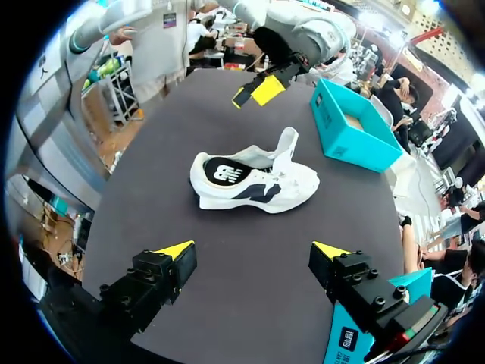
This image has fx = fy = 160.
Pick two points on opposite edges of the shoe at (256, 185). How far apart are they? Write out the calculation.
Actual size ≈ 13.9 cm
Endpoints: (245, 148), (264, 211)
Apparent size = sqrt((264 - 245)^2 + (211 - 148)^2) = 66 px
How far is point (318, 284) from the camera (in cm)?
28.5
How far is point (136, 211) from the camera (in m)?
0.303
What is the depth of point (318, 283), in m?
0.287
